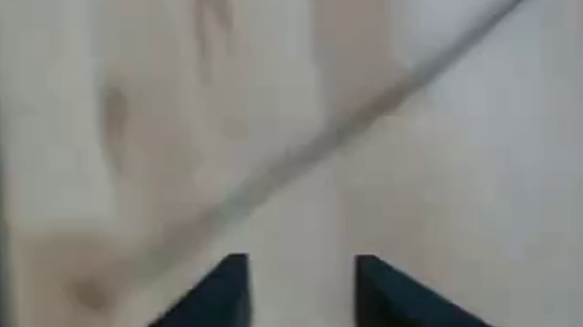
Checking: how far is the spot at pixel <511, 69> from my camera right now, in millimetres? Roughly 206 millimetres.
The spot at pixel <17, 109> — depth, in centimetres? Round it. Around 24 centimetres.
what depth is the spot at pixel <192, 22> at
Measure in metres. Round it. Close to 0.23 metres.
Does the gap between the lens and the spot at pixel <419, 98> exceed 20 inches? no
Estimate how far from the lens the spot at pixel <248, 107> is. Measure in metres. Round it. Maybe 0.22 metres.
